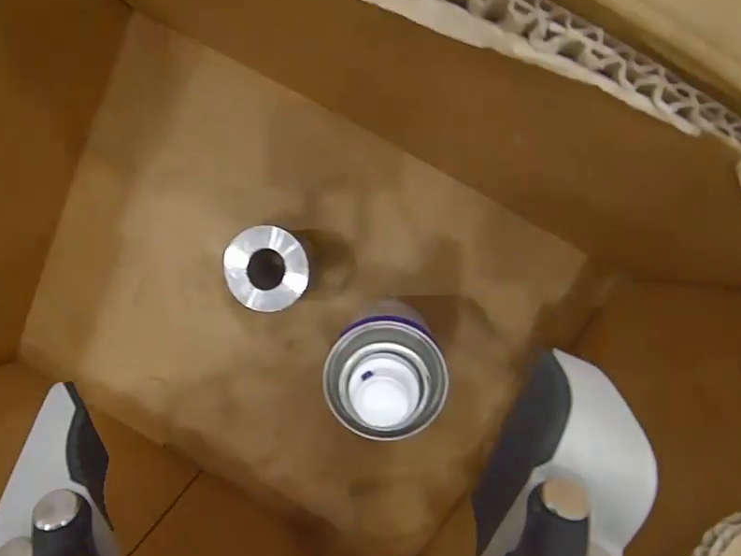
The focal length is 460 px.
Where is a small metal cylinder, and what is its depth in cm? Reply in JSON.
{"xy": [264, 263], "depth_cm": 22.8}
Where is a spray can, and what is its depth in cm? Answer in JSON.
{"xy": [385, 377], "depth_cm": 15.7}
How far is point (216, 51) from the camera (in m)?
0.244
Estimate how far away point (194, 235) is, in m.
0.268
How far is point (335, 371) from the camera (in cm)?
16.4
